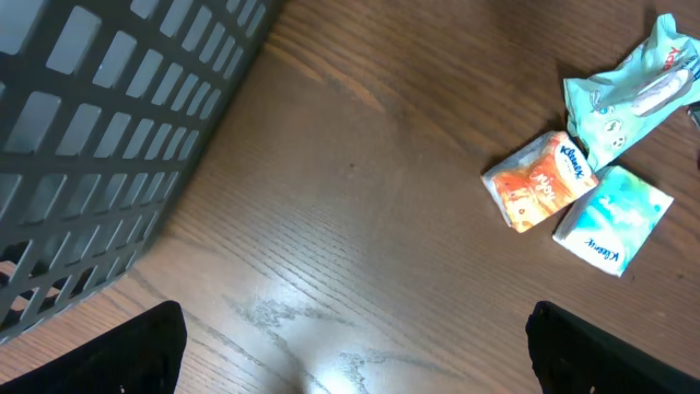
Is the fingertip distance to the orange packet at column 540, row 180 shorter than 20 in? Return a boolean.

true

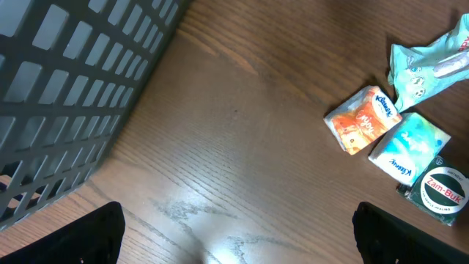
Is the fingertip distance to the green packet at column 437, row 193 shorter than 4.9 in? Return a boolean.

false

